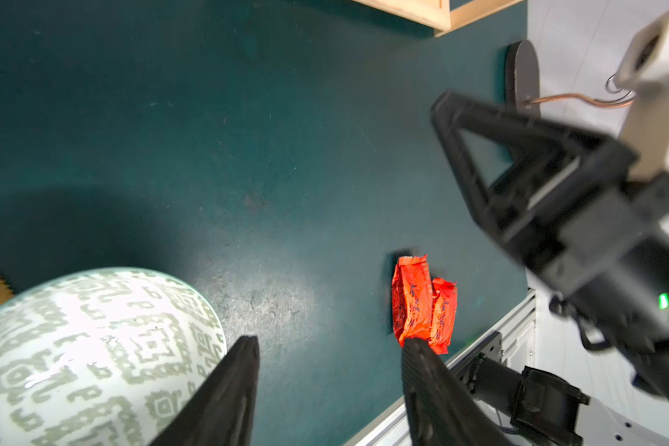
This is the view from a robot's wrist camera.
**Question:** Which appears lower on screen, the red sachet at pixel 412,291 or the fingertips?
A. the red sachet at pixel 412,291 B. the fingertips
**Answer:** B. the fingertips

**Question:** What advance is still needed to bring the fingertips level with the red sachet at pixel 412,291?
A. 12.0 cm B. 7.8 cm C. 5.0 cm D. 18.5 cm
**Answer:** D. 18.5 cm

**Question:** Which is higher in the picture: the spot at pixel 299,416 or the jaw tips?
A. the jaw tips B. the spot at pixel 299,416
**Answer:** A. the jaw tips

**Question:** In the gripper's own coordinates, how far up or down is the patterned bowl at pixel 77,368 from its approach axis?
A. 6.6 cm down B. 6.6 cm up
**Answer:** A. 6.6 cm down

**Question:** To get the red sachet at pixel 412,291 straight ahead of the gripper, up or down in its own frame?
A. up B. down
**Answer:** B. down

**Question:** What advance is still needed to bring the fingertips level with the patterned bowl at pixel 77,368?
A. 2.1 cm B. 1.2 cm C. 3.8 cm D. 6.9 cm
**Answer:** C. 3.8 cm

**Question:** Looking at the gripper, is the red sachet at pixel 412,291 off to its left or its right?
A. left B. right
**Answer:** B. right

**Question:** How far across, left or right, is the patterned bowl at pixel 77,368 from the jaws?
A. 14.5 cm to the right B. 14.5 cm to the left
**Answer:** B. 14.5 cm to the left

